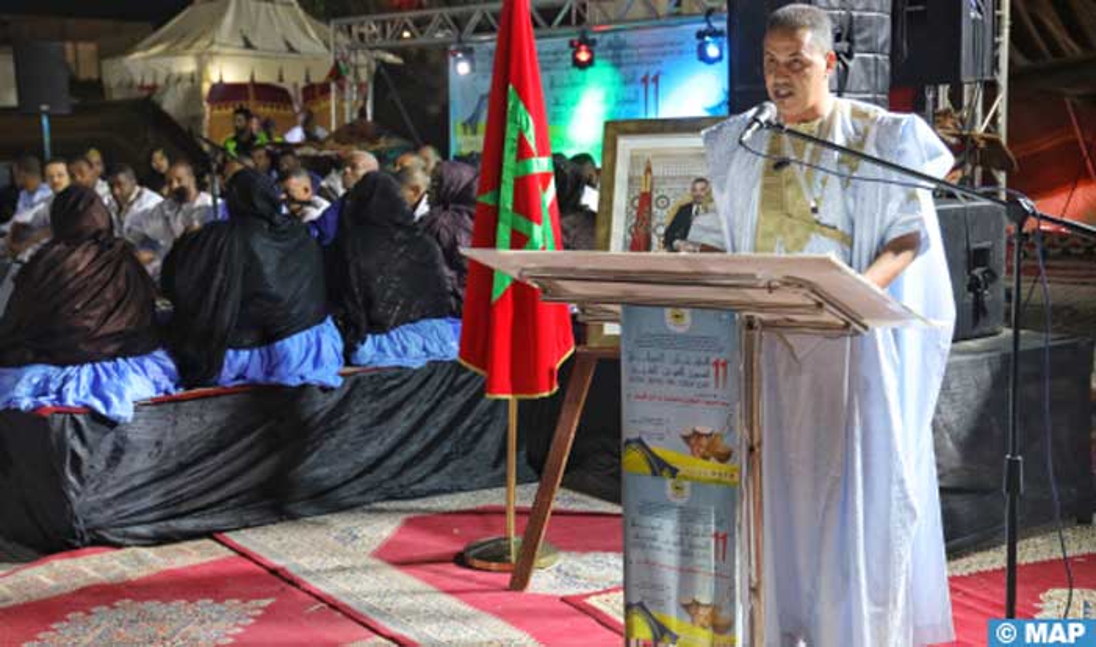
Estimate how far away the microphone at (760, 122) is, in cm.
277.0
